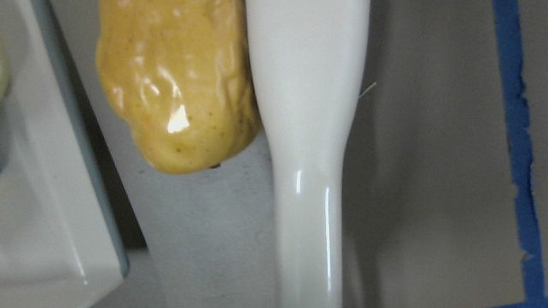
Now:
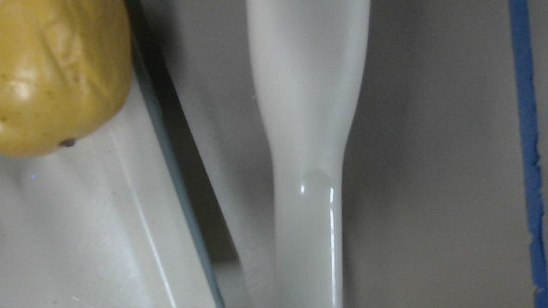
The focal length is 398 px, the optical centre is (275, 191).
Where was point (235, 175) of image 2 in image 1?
hidden
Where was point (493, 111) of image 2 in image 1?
[463, 26]
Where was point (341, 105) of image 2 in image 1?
moved
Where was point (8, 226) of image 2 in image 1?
out of view
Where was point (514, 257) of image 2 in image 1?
[493, 214]
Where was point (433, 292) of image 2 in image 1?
[389, 251]
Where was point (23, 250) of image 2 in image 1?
out of view
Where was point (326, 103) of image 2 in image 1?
moved
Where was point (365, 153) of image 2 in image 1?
hidden
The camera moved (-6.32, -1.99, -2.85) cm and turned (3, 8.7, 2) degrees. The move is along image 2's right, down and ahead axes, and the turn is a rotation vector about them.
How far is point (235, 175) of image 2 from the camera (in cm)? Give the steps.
In image 1: hidden, so can't triangulate
Estimated depth ≈ 20.2 cm
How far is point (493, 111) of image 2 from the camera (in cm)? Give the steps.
In image 1: (463, 26)
Lens distortion: small
With the camera's turn undone = (463, 26) rotated by (-3, -8.7, -2) degrees = (386, 53)
Shift in x = 386 - 493 = -107 px
Pixels from centre = 386 - 275 = 111 px
Depth = (focal length · move right - pixels from centre · move ahead) / shift = (398 · (-6.32) - 111 · (-2.85)) / (-107) = (-2515.36 - (-316.35)) / (-107) = -2199.01 / (-107) = 20.6 cm
